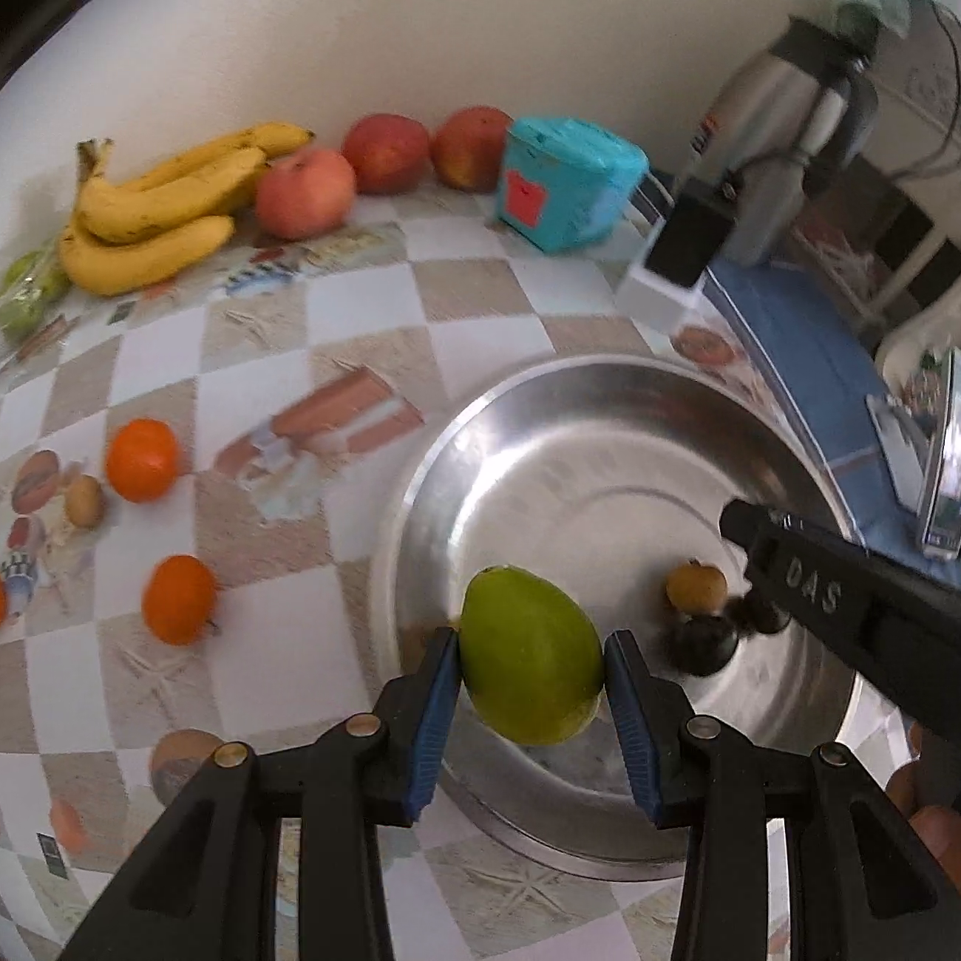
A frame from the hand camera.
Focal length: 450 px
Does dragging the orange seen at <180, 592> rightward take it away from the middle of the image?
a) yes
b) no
b
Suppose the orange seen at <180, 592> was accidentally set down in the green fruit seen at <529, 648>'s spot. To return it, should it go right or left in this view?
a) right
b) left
b
